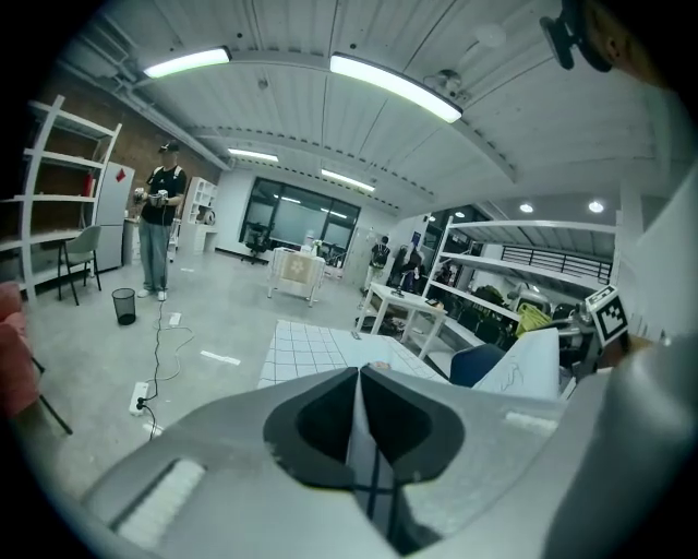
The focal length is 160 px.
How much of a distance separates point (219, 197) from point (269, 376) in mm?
5755

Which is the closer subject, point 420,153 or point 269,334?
point 269,334

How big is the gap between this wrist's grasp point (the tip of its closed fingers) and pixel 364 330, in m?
2.409

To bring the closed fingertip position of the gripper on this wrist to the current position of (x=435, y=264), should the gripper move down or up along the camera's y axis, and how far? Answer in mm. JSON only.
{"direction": "up", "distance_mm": 354}

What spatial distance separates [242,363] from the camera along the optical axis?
109.1cm

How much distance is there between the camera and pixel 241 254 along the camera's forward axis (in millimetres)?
4301

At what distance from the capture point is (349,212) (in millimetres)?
4730

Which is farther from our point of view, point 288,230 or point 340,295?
point 288,230

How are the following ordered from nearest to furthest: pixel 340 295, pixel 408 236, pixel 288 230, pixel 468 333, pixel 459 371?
pixel 459 371 < pixel 468 333 < pixel 340 295 < pixel 288 230 < pixel 408 236

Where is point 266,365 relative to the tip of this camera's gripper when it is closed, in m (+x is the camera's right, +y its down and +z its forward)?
(-0.277, 0.188, 0.329)

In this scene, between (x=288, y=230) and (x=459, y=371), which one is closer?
(x=459, y=371)

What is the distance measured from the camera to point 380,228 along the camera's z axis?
16.434ft

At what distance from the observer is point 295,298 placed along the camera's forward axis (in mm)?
2774

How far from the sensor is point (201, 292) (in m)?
1.773

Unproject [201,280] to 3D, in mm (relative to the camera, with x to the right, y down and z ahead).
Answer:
(-2474, -95, 2085)

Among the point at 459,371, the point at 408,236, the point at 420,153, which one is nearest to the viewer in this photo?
the point at 459,371

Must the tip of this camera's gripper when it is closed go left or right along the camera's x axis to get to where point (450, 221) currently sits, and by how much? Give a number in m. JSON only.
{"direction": "right", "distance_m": 1.342}

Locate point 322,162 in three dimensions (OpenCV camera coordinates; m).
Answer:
(-0.741, -2.808, 3.184)

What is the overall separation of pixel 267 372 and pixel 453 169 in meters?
3.247

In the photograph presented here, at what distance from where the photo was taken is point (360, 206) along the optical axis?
474.3 cm

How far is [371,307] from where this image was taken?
3665 mm

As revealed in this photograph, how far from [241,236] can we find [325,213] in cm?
261.5

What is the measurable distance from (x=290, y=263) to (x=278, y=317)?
0.811m

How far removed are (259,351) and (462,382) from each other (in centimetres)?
158.2

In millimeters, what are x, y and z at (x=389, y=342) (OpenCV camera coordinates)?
(185, 299, 838)

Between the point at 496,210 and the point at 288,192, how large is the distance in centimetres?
794.8

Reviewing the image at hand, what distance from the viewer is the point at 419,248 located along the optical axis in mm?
5542
